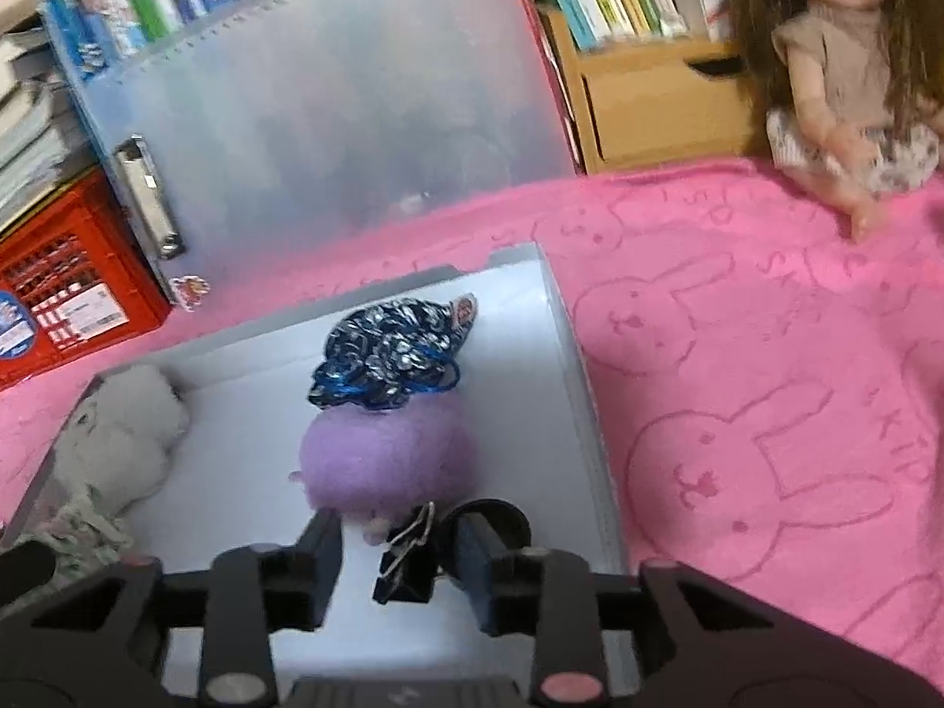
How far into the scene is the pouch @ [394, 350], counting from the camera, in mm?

Approximately 247 mm

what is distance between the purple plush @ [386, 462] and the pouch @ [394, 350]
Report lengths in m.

Approximately 0.058 m

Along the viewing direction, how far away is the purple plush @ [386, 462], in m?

Approximately 0.208 m

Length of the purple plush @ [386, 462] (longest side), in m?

Approximately 0.068 m

